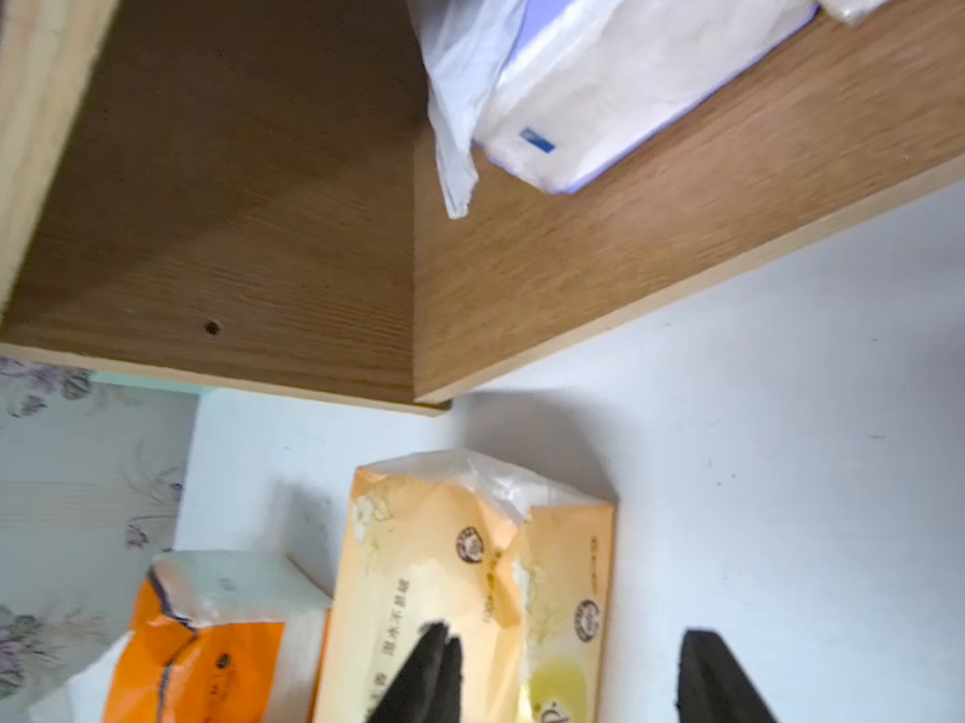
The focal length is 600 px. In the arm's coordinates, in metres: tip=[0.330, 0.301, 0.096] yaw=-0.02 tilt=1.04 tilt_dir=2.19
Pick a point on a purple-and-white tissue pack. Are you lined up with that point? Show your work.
Purple-and-white tissue pack: pixel (585, 21)
Going straight down, the gripper lands at: (801, 613)
Offset right in the picture ≈ -0.006 m
Offset up in the picture ≈ 0.129 m
Picture right, in the arm's axes = (cos(yaw), sin(yaw)) = (cos(-0.02), sin(-0.02)) = (1.000, -0.020)
Picture up, in the arm's axes = (-sin(yaw), cos(yaw)) = (0.020, 1.000)
Move = offset right · picture right + offset up · picture up = -0.006 · (1.000, -0.020) + 0.129 · (0.020, 1.000) = (-0.003, 0.129) m
Goal = tip + move = (0.330, 0.301) + (-0.003, 0.129) = (0.327, 0.430) m
Distance to move = √((-0.003)² + 0.129²) = 0.129 m
Lined up (within 0.02 m)? 0.129 ≥ 0.02, so no
